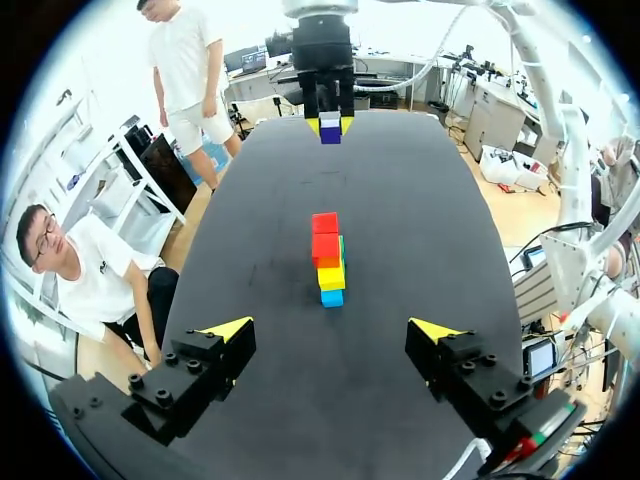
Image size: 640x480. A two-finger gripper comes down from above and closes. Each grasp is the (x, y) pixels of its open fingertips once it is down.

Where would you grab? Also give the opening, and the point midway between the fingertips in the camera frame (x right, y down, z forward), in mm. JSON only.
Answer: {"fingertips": [[308, 255], [348, 251]], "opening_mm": 52, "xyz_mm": [-2, 11, 267]}

